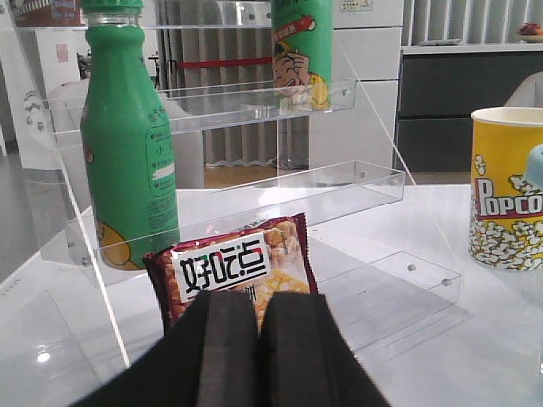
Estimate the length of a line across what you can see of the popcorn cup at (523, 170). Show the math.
Physical size ~ 19.5 cm
Endpoints: (522, 270), (524, 108)
Size in pixels = sqrt((524 - 522)**2 + (270 - 108)**2) = 162 px
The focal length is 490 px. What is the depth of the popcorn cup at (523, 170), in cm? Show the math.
Depth = focal length * physical size / size in pixels = 490 * 19.5 / 162 = 59.0 cm
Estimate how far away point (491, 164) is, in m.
0.551
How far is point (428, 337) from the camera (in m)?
0.464
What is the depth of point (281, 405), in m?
0.075
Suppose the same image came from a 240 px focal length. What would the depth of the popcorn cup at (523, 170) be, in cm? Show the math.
Depth = focal length * physical size / size in pixels = 240 * 19.5 / 162 = 28.9 cm
